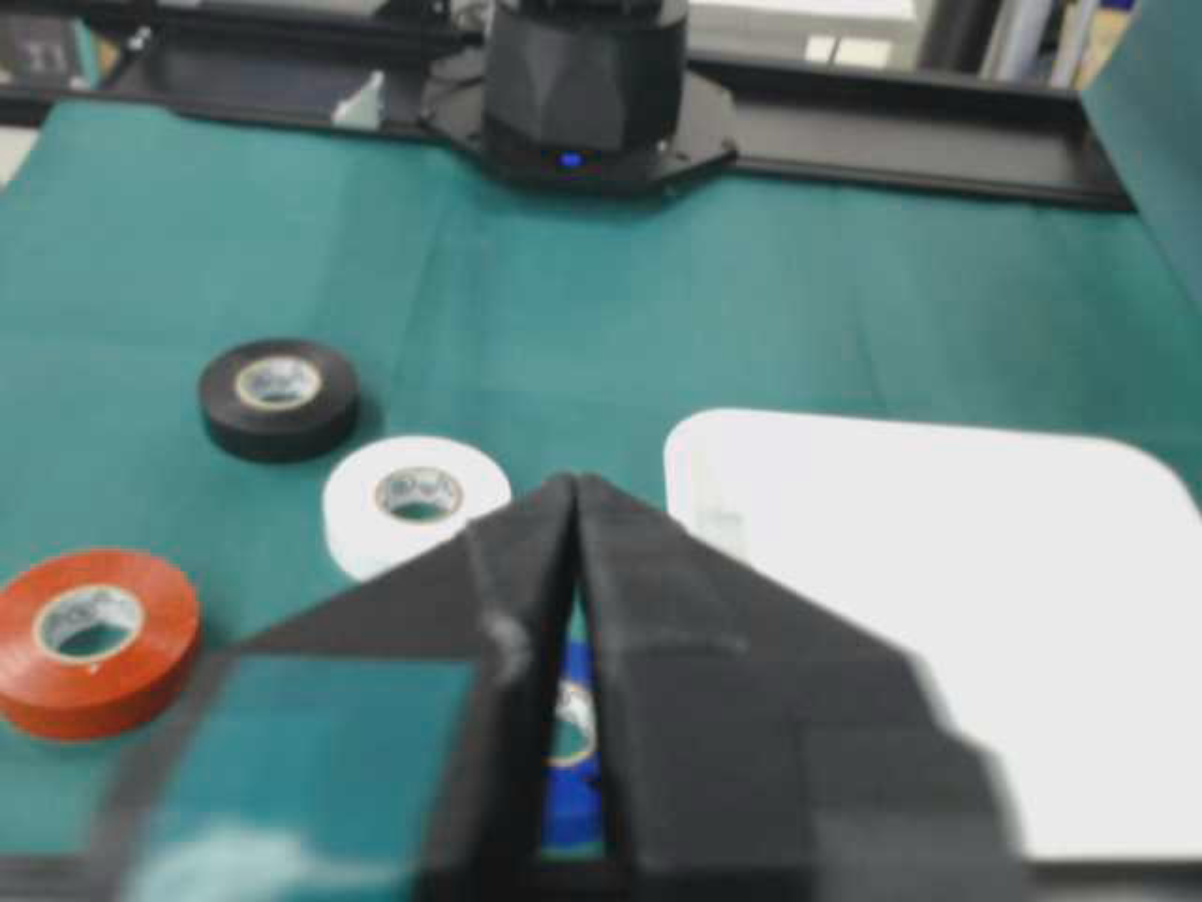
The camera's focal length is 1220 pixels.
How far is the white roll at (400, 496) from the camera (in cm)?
52.0
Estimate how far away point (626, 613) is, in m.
0.107
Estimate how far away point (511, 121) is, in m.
0.769
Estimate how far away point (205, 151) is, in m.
0.743
